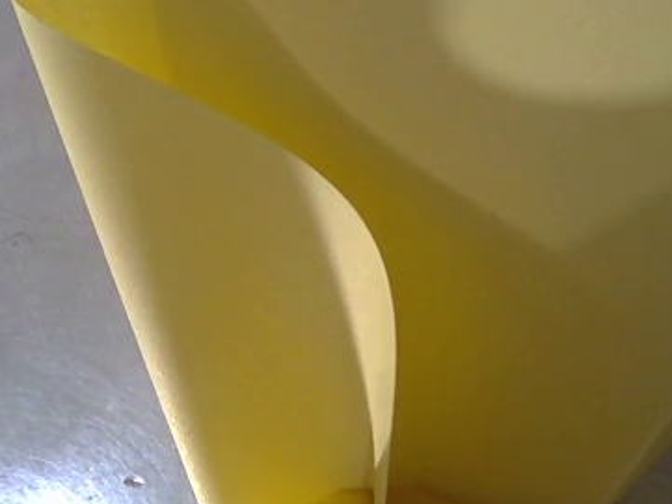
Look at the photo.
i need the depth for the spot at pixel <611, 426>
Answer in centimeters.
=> About 7.3cm
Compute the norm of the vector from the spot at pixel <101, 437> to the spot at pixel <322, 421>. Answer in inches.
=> About 1.9in
